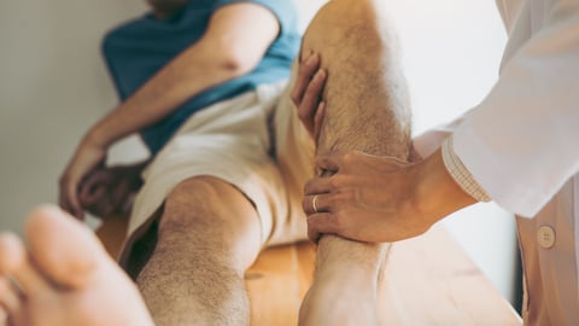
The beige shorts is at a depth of 217 centimetres.
